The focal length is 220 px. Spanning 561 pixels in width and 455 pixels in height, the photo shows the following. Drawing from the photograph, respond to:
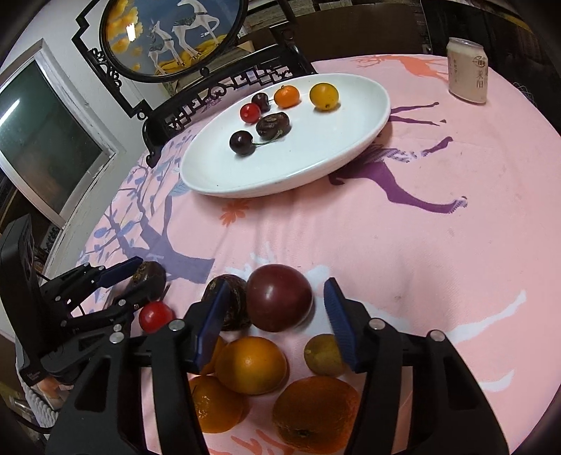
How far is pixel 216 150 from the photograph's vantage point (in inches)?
10.85

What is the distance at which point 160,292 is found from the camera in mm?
171

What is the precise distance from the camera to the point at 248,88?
0.37m

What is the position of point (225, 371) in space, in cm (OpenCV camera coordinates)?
(-2.8, 7.7, 9.5)

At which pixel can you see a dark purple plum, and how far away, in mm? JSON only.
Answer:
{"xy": [279, 298], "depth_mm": 105}

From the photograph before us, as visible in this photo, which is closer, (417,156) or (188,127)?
(417,156)

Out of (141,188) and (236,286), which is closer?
(236,286)

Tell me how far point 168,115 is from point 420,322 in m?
0.53

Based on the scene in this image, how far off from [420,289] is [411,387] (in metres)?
0.06

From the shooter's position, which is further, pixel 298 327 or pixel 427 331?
pixel 298 327

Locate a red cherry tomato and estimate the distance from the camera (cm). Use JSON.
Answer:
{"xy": [154, 316], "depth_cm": 14.3}

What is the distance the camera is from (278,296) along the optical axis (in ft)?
0.35

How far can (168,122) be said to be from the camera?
40.1cm

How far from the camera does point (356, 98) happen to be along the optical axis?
216 millimetres

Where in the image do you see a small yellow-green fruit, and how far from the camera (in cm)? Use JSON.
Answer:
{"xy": [323, 355], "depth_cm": 9.1}

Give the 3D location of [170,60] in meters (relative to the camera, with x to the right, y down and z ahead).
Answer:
(-0.209, -0.326, 0.284)

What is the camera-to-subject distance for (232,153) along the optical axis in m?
0.26

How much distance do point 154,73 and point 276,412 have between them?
51.6 cm

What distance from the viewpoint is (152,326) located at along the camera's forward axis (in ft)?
0.46

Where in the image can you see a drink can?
(468, 70)

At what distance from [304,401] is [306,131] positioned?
0.793 ft
